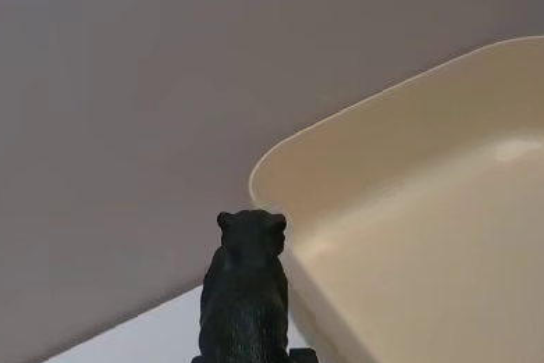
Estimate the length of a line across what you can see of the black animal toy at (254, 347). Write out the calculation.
Physical size ≈ 2.5 cm
Edges: (200, 354), (287, 343)
Apparent size = √((287 - 200)² + (354 - 343)²) = 88 px
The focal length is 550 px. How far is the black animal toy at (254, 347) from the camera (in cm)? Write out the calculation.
Depth = focal length × physical size / apparent size = 550 × 2.5 / 88 = 15.6 cm
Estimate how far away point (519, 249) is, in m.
0.341
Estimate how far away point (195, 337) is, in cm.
36.0
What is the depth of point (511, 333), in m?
0.302
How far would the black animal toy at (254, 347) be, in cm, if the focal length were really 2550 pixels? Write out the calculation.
Depth = focal length × physical size / apparent size = 2550 × 2.5 / 88 = 72.4 cm
